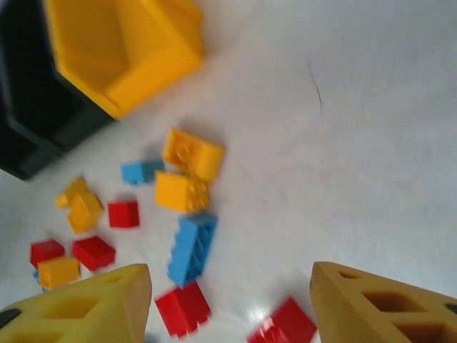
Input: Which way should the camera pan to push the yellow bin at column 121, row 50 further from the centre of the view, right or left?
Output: right
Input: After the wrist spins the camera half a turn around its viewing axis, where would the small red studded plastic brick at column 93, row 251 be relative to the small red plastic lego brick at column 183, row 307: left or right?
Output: right
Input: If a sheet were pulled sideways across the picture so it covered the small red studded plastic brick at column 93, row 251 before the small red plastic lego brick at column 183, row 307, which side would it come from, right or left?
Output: left
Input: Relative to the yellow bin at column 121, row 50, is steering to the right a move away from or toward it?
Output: away from
